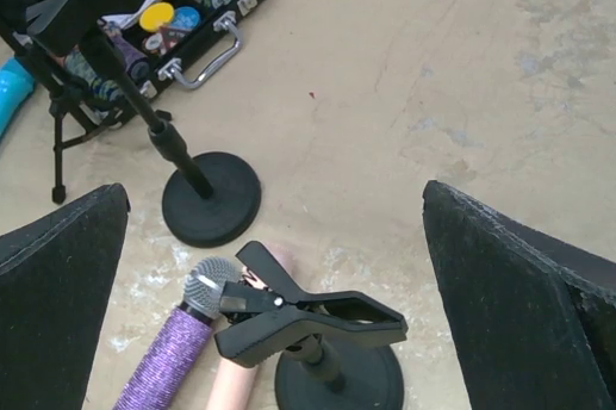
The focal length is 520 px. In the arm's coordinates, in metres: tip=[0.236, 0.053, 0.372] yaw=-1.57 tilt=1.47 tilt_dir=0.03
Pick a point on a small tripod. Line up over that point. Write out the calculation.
Small tripod: at (335, 331)
Spot straight below the gripper: (318, 314)
Error right in the image ≈ 0.006 m
Error up in the image ≈ -0.005 m
Image right, in the arm's axes = (cos(yaw), sin(yaw)) = (cos(-1.57), sin(-1.57)) = (0.001, -1.000)
Image up, in the arm's axes = (-sin(yaw), cos(yaw)) = (1.000, 0.001)
Move = error right · image right + error up · image up = 0.006 · (0.001, -1.000) + (-0.005) · (1.000, 0.001) = (-0.005, -0.006) m
Goal = tip + move = (0.236, 0.053) + (-0.005, -0.006) = (0.231, 0.047) m
Distance to move = √((-0.005)² + (-0.006)²) = 0.008 m
Lined up to begin with (within 0.02 m)? 0.008 < 0.02, so yes
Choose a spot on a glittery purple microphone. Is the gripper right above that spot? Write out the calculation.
Glittery purple microphone: at (184, 335)
Spot straight below the gripper: (318, 314)
Error right in the image ≈ -0.156 m
Error up in the image ≈ 0.065 m (as if seen from straight overhead; perspective puts the point's pixel below the landing spot)
Image right, in the arm's axes = (cos(yaw), sin(yaw)) = (cos(-1.57), sin(-1.57)) = (0.001, -1.000)
Image up, in the arm's axes = (-sin(yaw), cos(yaw)) = (1.000, 0.001)
Move = error right · image right + error up · image up = -0.156 · (0.001, -1.000) + 0.065 · (1.000, 0.001) = (0.065, 0.156) m
Goal = tip + move = (0.236, 0.053) + (0.065, 0.156) = (0.301, 0.209) m
Distance to move = √(0.065² + 0.156²) = 0.169 m
Lined up (within 0.02 m)? 0.169 ≥ 0.02, so no
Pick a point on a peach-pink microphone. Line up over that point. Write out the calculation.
Peach-pink microphone: at (234, 380)
Spot straight below the gripper: (318, 314)
Error right in the image ≈ -0.110 m
Error up in the image ≈ 0.028 m (as if seen from straight overhead; perspective puts the point's pixel below the landing spot)
Image right, in the arm's axes = (cos(yaw), sin(yaw)) = (cos(-1.57), sin(-1.57)) = (0.001, -1.000)
Image up, in the arm's axes = (-sin(yaw), cos(yaw)) = (1.000, 0.001)
Move = error right · image right + error up · image up = -0.110 · (0.001, -1.000) + 0.028 · (1.000, 0.001) = (0.028, 0.110) m
Goal = tip + move = (0.236, 0.053) + (0.028, 0.110) = (0.264, 0.163) m
Distance to move = √(0.028² + 0.110²) = 0.114 m
Lined up to begin with (within 0.02 m)? 0.114 ≥ 0.02, so no
